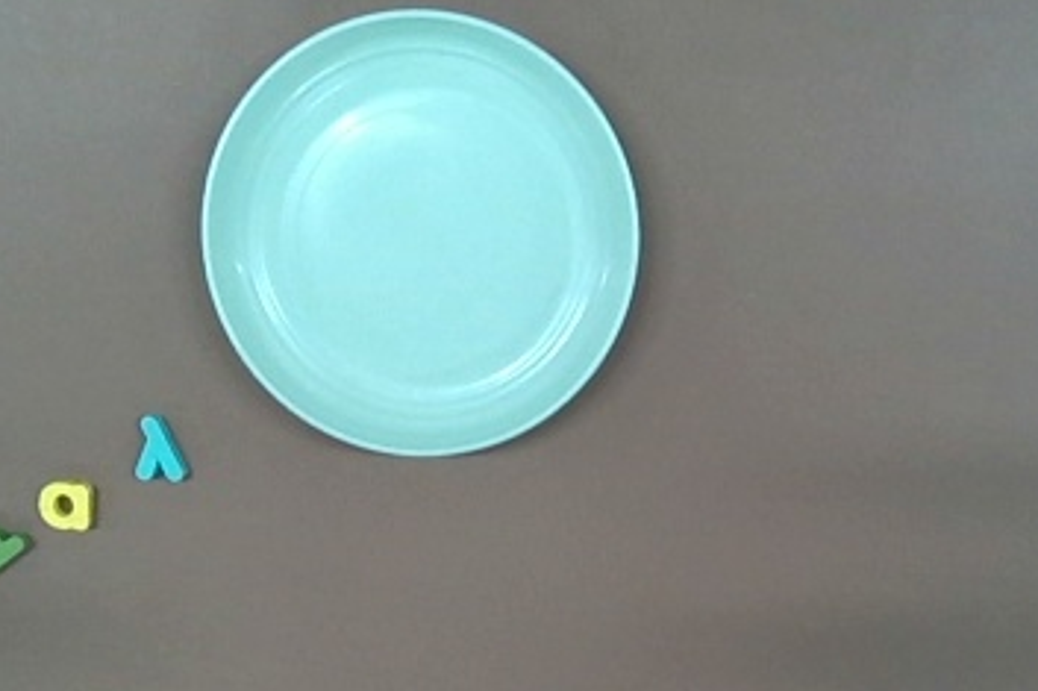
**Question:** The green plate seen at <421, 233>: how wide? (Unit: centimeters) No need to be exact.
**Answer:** Just about 20 cm.

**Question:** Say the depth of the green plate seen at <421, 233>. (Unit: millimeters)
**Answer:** I'd estimate 534 mm.

